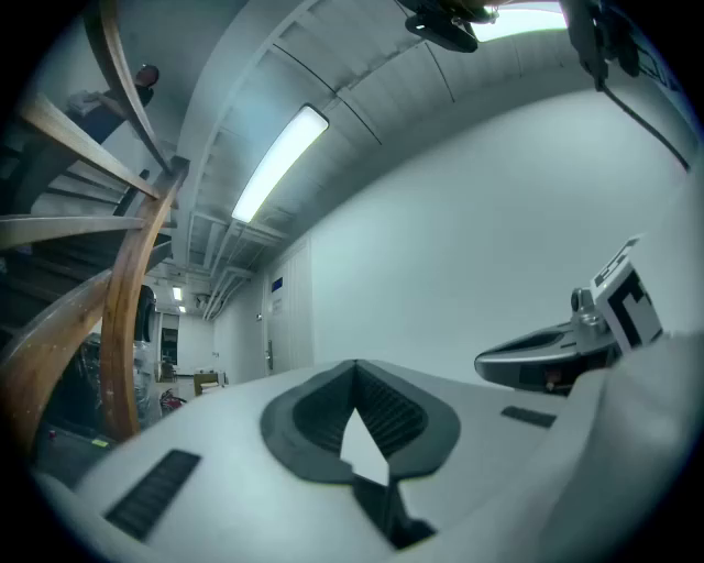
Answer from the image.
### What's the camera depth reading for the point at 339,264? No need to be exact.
~106 centimeters

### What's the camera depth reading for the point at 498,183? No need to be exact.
~54 centimeters

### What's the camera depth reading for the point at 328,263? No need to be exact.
~114 centimeters

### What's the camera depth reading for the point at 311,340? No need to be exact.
~112 centimeters

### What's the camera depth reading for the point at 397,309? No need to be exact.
~76 centimeters

